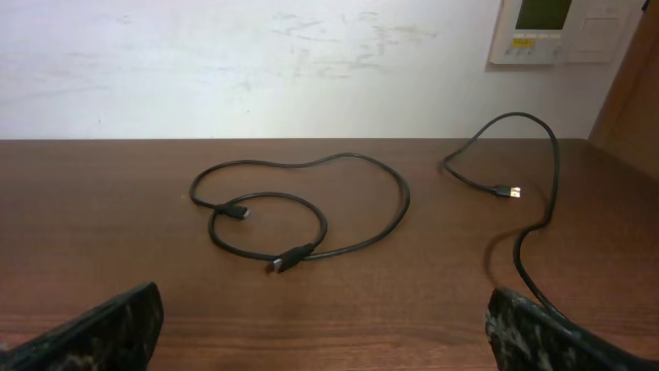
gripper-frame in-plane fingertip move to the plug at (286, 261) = Left: 1.6 inches / down: 5.4 inches
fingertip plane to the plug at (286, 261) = 7.9 inches
